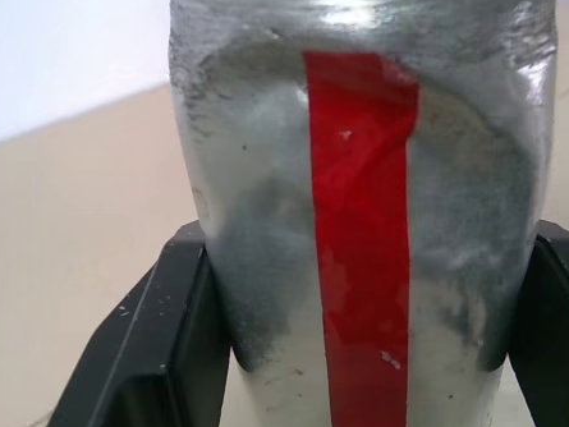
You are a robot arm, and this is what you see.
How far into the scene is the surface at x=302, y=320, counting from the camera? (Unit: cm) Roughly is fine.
Approximately 7 centimeters.

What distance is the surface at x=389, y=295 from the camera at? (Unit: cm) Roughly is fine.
Its depth is about 6 centimeters.

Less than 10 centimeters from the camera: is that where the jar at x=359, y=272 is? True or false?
true

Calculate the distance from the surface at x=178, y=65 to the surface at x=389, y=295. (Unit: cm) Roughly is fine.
roughly 4 centimeters

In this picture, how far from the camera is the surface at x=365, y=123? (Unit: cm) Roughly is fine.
It's 6 centimeters away.

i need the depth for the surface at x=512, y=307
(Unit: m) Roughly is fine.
Somewhere near 0.07 meters.

